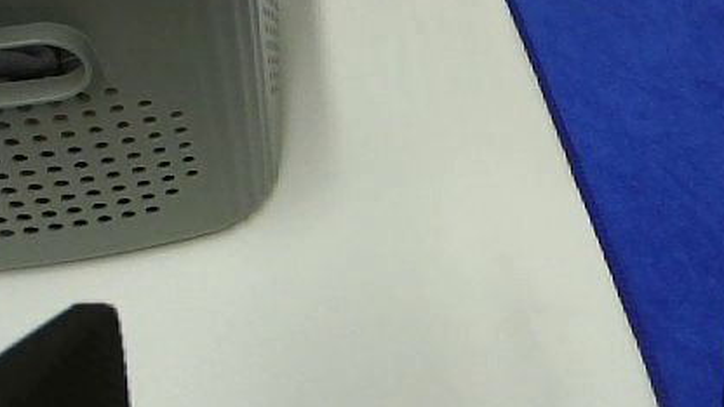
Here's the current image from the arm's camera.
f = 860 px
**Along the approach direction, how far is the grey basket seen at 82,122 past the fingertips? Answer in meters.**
About 0.214m.

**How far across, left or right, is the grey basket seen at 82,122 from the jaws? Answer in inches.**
Best guess: 5.1in to the left.

